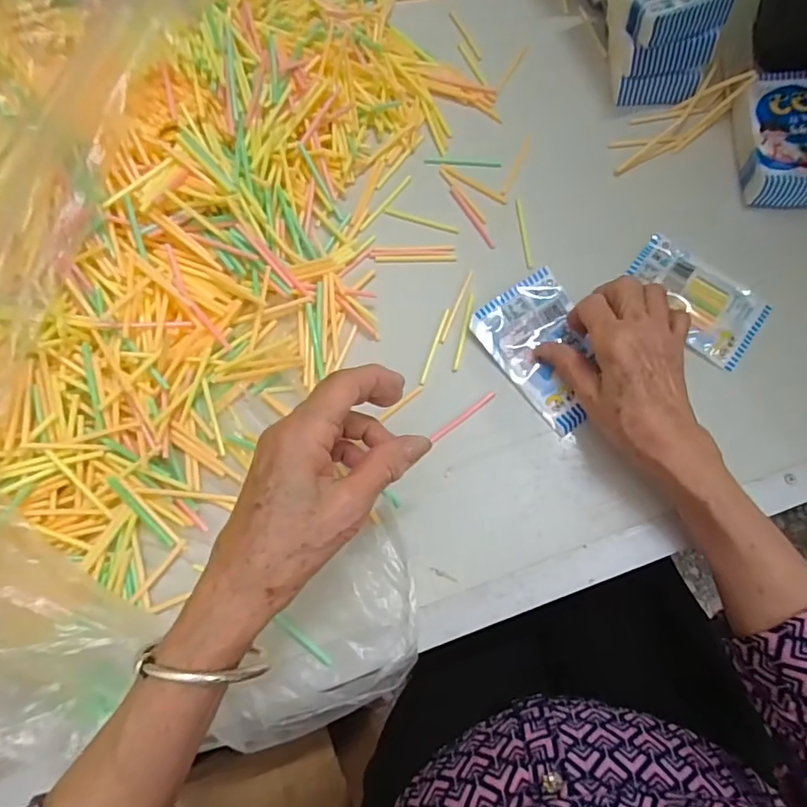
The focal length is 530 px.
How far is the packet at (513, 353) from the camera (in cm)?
38.3
